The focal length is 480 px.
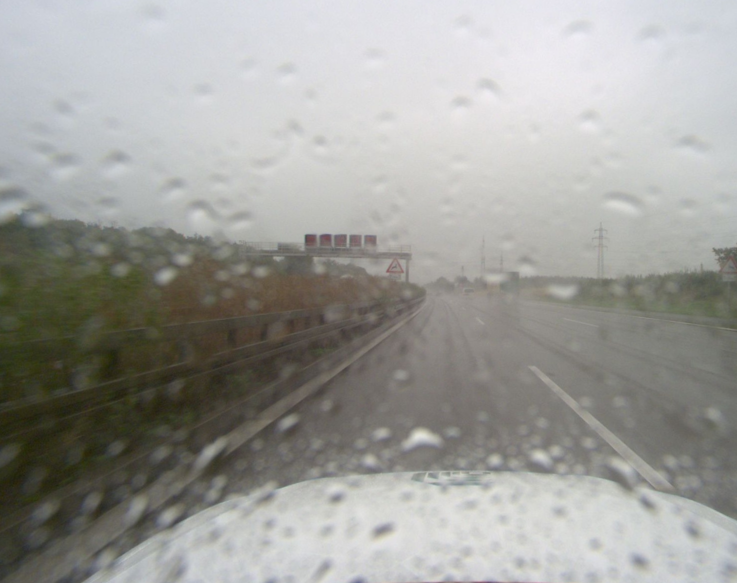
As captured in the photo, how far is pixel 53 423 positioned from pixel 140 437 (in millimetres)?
1043

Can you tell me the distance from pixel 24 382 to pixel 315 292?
367 inches

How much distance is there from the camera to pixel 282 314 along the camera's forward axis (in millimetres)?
9788

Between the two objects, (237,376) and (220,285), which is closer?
(237,376)

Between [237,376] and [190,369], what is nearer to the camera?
[190,369]

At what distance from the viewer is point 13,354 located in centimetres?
392

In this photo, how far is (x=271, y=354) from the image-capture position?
9.99 metres

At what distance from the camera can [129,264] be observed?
5.67 meters

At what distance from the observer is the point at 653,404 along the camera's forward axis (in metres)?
5.76

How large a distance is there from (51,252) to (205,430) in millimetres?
2319

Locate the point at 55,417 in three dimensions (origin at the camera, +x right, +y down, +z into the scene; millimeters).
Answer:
(-2294, 929, 4078)

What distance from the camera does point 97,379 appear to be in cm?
492

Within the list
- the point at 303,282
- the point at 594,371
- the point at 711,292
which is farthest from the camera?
the point at 711,292

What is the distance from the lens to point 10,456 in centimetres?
367

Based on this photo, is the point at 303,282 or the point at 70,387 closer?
the point at 70,387

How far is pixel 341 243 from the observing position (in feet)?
101

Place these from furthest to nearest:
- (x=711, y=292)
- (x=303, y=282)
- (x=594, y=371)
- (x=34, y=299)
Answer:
(x=711, y=292) > (x=303, y=282) > (x=594, y=371) > (x=34, y=299)

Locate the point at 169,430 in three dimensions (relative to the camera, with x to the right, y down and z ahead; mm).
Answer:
(-1934, 1372, 5256)

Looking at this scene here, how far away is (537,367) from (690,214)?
74.0 feet

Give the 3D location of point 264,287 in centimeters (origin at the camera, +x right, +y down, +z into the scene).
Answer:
(-183, -7, 936)

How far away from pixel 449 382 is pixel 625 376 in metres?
3.02

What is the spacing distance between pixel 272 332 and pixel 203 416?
4183mm

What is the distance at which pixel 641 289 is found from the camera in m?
42.2
